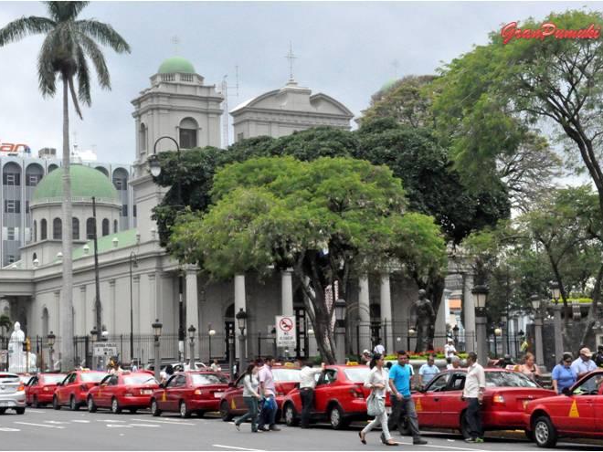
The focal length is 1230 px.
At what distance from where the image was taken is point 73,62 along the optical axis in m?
53.6

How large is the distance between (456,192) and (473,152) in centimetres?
2820

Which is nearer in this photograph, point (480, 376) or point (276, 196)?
point (480, 376)

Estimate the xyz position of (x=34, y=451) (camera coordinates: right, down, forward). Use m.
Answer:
(-4.73, 3.99, 21.66)

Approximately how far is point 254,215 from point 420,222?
21.4ft

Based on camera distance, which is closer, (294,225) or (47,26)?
(294,225)

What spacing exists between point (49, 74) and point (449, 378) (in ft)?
109

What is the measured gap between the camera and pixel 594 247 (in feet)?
172

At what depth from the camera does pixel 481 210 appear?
217 ft

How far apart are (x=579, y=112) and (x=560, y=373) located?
12.6 meters

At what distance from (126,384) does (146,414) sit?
113cm

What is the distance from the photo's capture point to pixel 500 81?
34.7 m

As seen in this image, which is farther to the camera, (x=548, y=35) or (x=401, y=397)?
(x=548, y=35)

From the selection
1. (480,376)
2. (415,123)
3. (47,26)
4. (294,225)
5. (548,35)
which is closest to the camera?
(480,376)

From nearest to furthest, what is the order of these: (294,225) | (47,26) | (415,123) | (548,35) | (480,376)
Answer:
(480,376)
(548,35)
(294,225)
(47,26)
(415,123)

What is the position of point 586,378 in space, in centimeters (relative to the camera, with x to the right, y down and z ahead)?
(485, 260, 2096)

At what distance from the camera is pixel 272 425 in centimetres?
2798

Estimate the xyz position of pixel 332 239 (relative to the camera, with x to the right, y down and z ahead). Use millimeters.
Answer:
(1139, 510, 45702)

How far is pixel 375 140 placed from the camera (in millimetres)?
64794

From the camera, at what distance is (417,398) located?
25.8 m

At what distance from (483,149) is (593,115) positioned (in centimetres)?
326

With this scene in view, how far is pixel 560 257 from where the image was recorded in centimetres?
4989

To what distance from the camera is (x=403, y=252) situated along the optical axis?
4689 cm
